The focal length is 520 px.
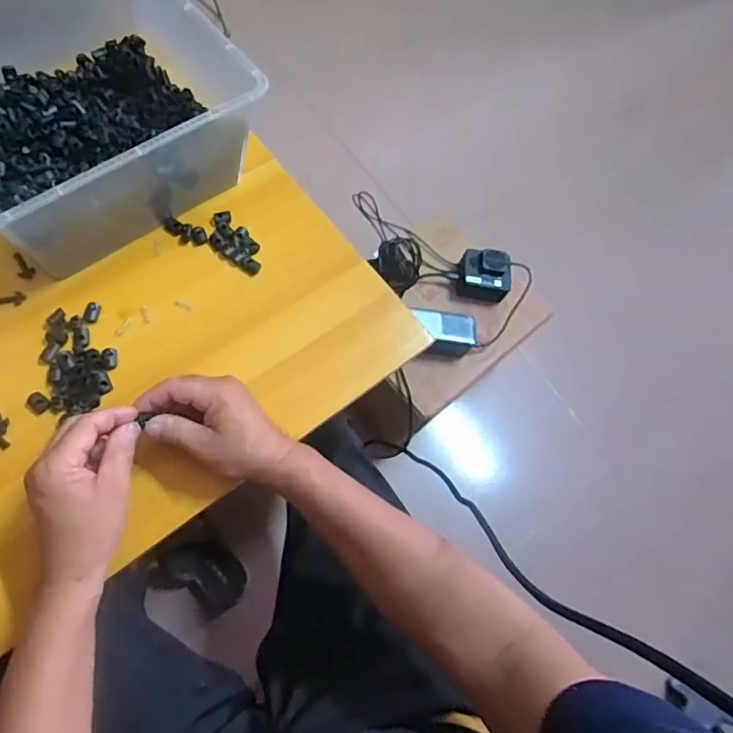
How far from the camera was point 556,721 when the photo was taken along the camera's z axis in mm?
357

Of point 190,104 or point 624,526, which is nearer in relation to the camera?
point 190,104

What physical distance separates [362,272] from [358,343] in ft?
0.27

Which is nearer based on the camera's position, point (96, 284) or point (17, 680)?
point (17, 680)

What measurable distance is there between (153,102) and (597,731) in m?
0.71

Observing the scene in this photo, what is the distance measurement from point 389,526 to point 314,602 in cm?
22.7

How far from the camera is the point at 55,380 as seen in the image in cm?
47.5

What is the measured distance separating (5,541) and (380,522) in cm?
32.5

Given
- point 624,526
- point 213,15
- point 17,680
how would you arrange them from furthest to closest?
point 624,526
point 213,15
point 17,680

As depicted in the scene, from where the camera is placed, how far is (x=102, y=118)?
22.32 inches

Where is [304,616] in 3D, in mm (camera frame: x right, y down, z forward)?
(-75, 273, 605)

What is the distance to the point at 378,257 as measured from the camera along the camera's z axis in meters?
0.82

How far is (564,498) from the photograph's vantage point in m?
1.92

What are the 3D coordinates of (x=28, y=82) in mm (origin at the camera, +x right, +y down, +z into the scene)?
(-405, -341, 544)

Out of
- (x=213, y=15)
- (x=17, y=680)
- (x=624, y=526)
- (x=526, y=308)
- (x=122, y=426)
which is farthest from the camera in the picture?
(x=624, y=526)

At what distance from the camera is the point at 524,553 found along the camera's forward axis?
82.12 inches

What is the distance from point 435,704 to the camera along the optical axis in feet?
1.79

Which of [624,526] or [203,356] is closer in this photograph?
[203,356]

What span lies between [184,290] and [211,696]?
1.313 ft

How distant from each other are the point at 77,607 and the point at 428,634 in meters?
0.26

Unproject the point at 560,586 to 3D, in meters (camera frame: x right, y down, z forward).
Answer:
(0.657, 0.754, 2.035)

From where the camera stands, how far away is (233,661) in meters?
0.88

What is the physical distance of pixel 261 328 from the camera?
0.55 meters
